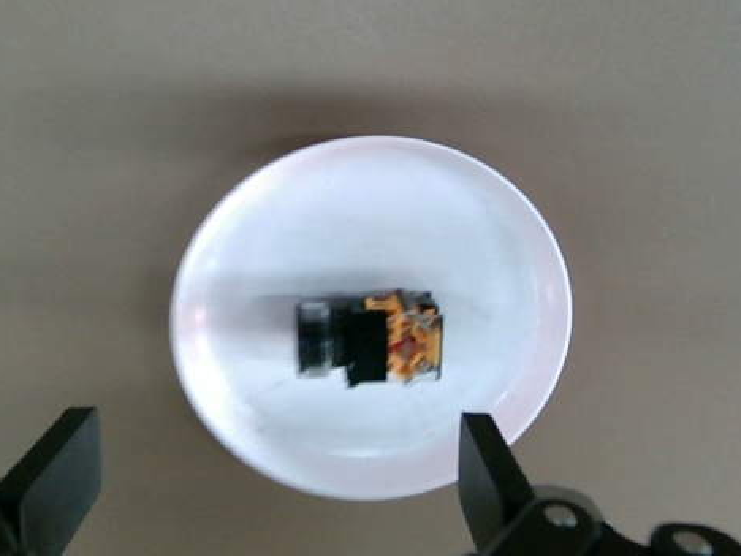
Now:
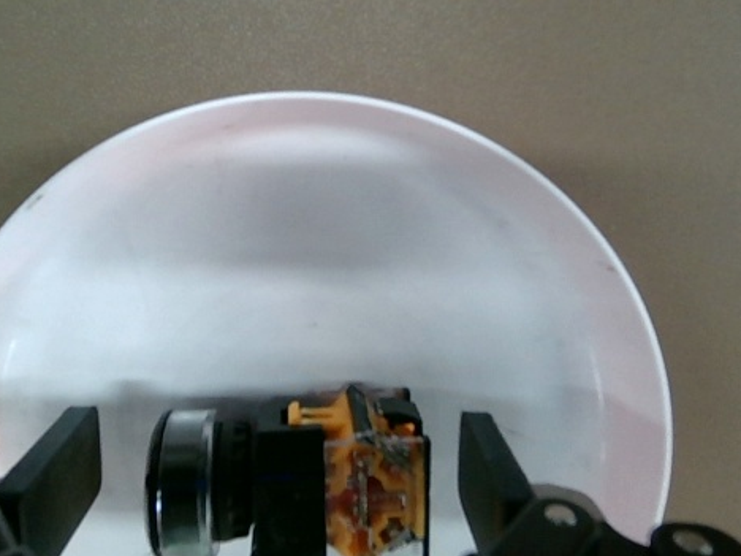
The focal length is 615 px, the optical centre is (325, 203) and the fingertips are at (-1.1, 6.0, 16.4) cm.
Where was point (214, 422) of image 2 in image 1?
[328, 308]
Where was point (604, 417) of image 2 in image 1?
[538, 307]
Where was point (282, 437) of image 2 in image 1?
[364, 316]
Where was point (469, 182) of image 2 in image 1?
[466, 180]
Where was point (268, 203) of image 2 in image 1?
[352, 190]
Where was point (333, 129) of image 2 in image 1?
[390, 152]
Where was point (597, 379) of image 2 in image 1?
[535, 287]
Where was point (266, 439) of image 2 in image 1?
[356, 317]
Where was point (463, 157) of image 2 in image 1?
[462, 168]
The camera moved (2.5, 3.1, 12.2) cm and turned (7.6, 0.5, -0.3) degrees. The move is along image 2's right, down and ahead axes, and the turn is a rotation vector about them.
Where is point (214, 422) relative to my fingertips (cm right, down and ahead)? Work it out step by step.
Same point in image 1: (328, 308)
Lens distortion: small
Corrected for the turn = (328, 308) rotated by (-7.6, -0.5, 0.3) degrees = (322, 394)
Parallax in x = 322 - 214 = 108 px
Pixels from centre = 322 - 325 = -3 px
Depth = (focal length * move right - pixels from centre * move ahead) / parallax = (615 * 2.5 - (-3) * 12.2) / 108 = (1537.5 - (-36.6)) / 108 = 1574.1 / 108 = 14.6 cm
Right of the camera = (x - centre x) * depth / focal length = (214 - 325) * 14.6 / 615 = -2.6 cm
Down from the camera = (y - centre y) * depth / focal length = (422 - 203) * 14.6 / 615 = 5.2 cm
From the fingertips = (right, down, depth) - fingertips = (-2.6, 5.2, 14.6) - (-1.1, 6.0, 16.4) = (-1.5, -0.8, -1.8) cm
Would closing now pinch that exact spot? yes
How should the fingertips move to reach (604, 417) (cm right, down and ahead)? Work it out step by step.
Same point in image 1: (538, 307)
Lens distortion: small
Corrected for the turn = (538, 307) rotated by (-7.6, -0.5, 0.3) degrees = (538, 394)
Parallax in x = 538 - 604 = -66 px
Pixels from centre = 538 - 325 = 213 px
Depth = (focal length * move right - pixels from centre * move ahead) / parallax = (615 * 2.5 - 213 * 12.2) / (-66) = (1537.5 - 2598.6) / (-66) = -1061.1 / (-66) = 16.1 cm
Right of the camera = (x - centre x) * depth / focal length = (604 - 325) * 16.1 / 615 = 7.3 cm
Down from the camera = (y - centre y) * depth / focal length = (417 - 203) * 16.1 / 615 = 5.6 cm
From the fingertips = (right, down, depth) - fingertips = (7.3, 5.6, 16.1) - (-1.1, 6.0, 16.4) = (8.4, -0.4, -0.3) cm
Would closing now pinch that exact spot? no
